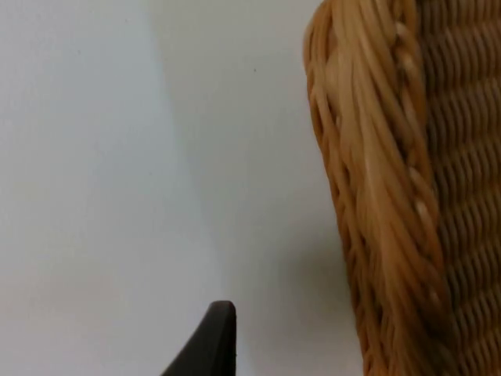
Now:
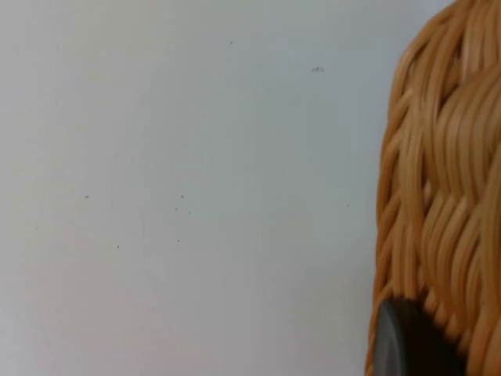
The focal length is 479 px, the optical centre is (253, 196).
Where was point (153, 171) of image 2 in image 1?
out of view
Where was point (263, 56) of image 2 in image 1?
out of view
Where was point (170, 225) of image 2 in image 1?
out of view
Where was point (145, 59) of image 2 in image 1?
out of view
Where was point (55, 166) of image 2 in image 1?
out of view
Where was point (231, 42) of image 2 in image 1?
out of view
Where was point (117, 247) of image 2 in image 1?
out of view
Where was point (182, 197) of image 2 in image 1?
out of view
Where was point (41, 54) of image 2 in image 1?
out of view
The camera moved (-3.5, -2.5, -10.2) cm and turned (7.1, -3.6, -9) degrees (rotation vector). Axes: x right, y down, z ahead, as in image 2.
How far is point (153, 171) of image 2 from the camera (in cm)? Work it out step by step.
In image 1: out of view, so can't triangulate
Estimated depth ≈ 22.3 cm
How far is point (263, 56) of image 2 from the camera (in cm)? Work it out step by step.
In image 1: out of view, so can't triangulate
Estimated depth ≈ 23.7 cm
